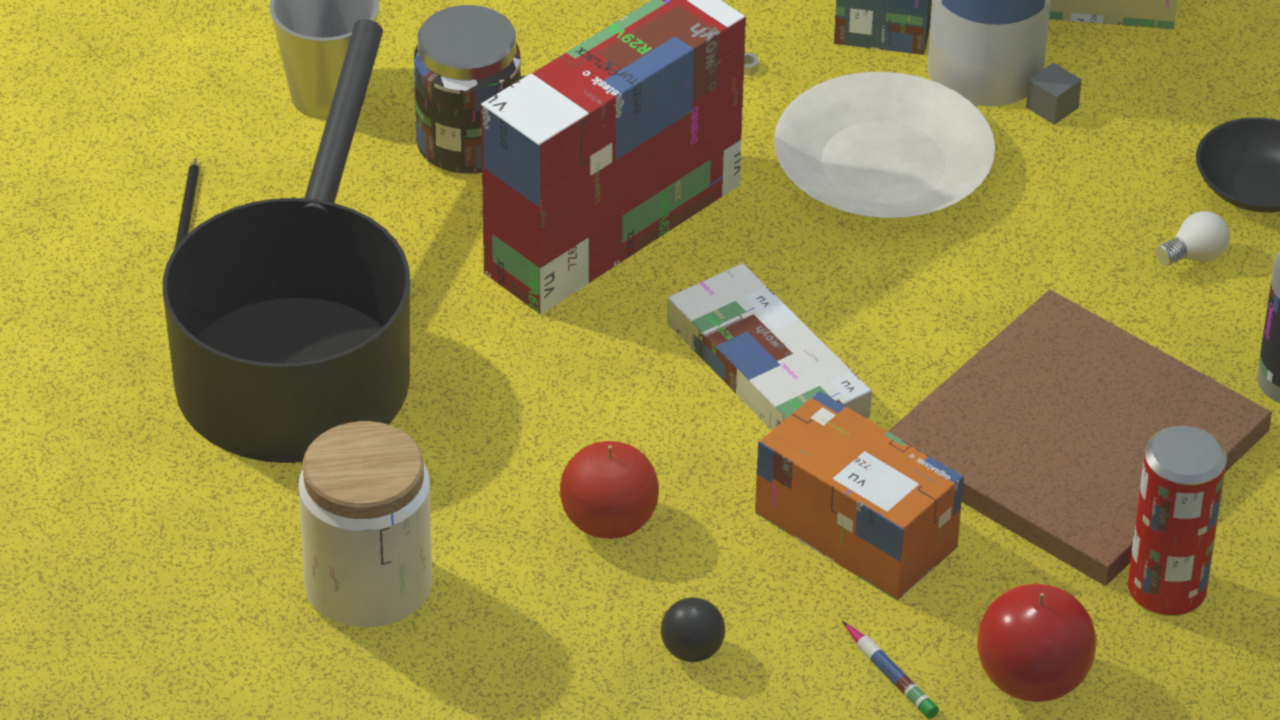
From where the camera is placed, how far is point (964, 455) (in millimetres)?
3015

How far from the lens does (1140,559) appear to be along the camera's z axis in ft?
9.555

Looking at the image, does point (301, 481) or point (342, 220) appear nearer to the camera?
point (301, 481)

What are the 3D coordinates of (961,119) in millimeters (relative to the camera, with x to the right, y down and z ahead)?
(239, -179, 3273)

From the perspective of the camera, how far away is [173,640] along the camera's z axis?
9.548ft

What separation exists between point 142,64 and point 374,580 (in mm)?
615

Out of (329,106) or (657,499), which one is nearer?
(657,499)

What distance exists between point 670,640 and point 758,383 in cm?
24.9

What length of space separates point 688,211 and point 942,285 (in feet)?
0.638

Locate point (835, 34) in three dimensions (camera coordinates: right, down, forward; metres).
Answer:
(0.149, -0.248, 3.351)

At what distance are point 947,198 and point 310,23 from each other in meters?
0.497

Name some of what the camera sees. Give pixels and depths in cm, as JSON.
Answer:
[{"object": "nut", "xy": [752, 64], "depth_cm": 332.7}, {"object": "cup", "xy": [316, 46], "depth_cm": 322.4}]

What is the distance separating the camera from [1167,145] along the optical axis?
129.10 inches

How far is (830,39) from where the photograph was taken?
11.032ft

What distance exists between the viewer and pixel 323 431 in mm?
3013

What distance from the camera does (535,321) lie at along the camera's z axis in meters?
3.134

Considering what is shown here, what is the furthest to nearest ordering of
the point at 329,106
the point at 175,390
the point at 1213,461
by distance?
the point at 329,106 > the point at 175,390 > the point at 1213,461

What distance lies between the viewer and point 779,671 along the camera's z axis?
114.07 inches
